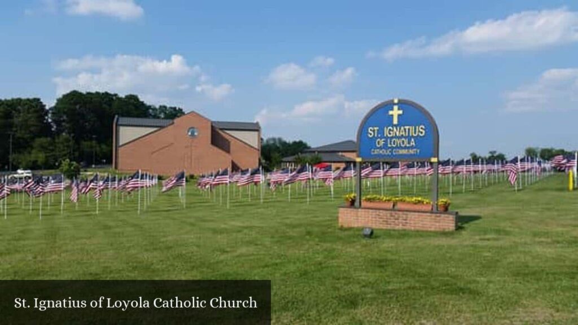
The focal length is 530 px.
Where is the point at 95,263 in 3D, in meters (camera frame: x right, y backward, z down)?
(-4.10, -11.30, 2.15)

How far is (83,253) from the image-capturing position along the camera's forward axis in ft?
42.1

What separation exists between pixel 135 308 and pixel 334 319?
9.49 ft

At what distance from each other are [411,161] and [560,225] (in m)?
4.38

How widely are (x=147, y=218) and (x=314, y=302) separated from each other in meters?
18.4

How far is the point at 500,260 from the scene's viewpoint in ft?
33.9

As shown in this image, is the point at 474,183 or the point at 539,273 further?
the point at 474,183

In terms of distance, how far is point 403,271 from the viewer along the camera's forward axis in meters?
9.62

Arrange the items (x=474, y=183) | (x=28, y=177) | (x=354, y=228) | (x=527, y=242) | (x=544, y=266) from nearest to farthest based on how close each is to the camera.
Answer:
(x=544, y=266) → (x=527, y=242) → (x=354, y=228) → (x=474, y=183) → (x=28, y=177)

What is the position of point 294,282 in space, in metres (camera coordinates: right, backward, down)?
(0.10, -8.99, 2.03)

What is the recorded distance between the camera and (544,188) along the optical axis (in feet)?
118

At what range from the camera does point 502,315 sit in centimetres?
698

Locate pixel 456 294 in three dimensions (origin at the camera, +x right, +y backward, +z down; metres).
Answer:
(2.52, -7.99, 1.98)

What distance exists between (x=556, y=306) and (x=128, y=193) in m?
41.9

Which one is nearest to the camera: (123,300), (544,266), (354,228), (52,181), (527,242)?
(123,300)

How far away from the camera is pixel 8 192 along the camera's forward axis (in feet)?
104

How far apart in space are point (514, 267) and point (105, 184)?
32.7 meters

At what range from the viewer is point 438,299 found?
7.73 m

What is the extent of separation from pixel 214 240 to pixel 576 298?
361 inches

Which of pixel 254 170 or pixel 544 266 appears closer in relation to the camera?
pixel 544 266

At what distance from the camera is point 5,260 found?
40.1ft

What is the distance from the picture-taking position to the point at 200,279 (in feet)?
31.0
